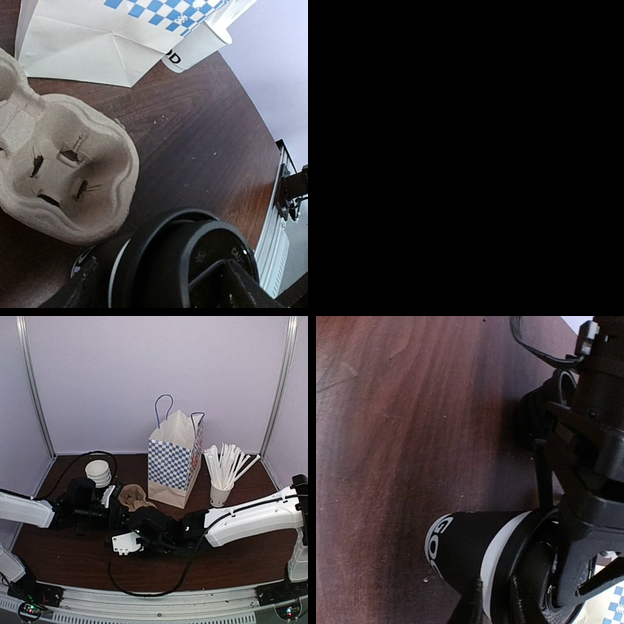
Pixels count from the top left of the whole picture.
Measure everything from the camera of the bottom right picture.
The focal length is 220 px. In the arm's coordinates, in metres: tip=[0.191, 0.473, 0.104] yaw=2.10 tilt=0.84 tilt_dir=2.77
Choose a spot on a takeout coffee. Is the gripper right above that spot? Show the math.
Takeout coffee: pixel (470, 557)
Going straight down, the gripper lands at: (492, 583)
Gap right in the picture: about 0.004 m
Gap up in the picture: about 0.006 m
Picture right, in the arm's axes = (cos(yaw), sin(yaw)) = (cos(2.10), sin(2.10)) = (-0.505, 0.863)
Picture up, in the arm's axes = (-sin(yaw), cos(yaw)) = (-0.863, -0.505)
Move = gap right * picture right + gap up * picture up = 0.004 * (-0.505, 0.863) + 0.006 * (-0.863, -0.505) = (-0.007, 0.000) m
New position = tip + move = (0.191, 0.473) + (-0.007, 0.000) = (0.184, 0.473) m
Length of the move = sqrt((-0.007)^2 + 0.000^2) = 0.007 m
Lined up (within 0.02 m)? 0.007 < 0.02, so yes
